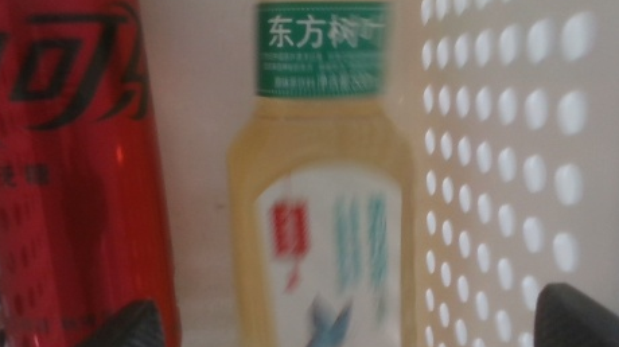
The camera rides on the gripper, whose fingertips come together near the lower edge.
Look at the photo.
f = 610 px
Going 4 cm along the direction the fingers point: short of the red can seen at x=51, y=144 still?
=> yes
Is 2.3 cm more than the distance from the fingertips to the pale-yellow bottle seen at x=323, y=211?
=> no
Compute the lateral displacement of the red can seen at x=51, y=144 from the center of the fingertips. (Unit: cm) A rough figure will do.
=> left 8
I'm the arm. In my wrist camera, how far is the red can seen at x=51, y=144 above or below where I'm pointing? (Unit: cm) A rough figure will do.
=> up 2
